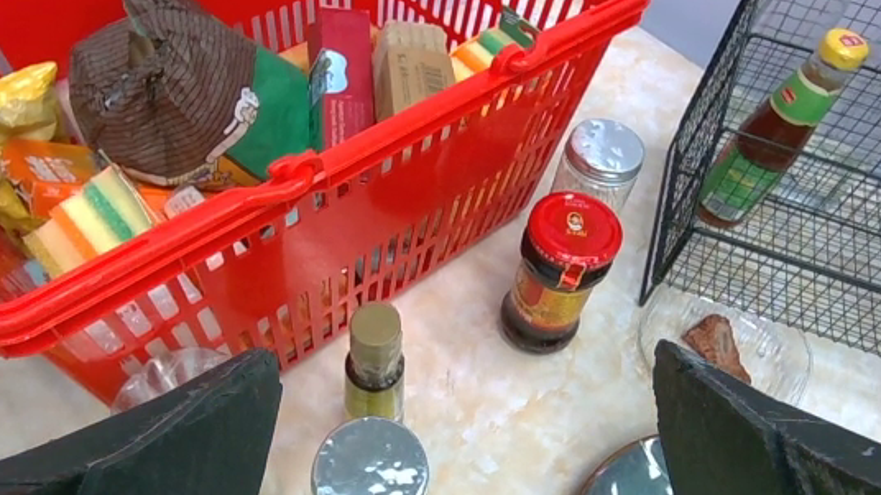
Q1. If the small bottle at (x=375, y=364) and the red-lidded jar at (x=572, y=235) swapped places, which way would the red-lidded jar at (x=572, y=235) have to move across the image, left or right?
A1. left

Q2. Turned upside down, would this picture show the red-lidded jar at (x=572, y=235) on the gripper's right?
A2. no

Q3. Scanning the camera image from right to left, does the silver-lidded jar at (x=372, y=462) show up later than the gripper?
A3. yes

